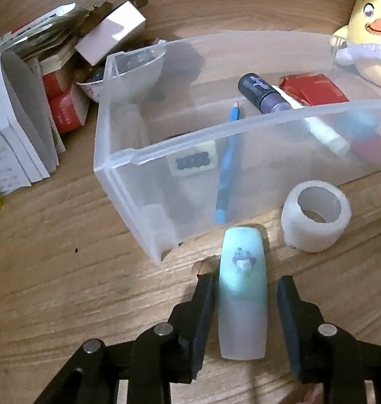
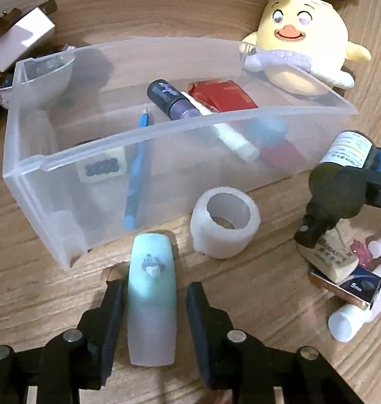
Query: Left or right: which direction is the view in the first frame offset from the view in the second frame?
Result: left
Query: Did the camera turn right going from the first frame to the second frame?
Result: yes
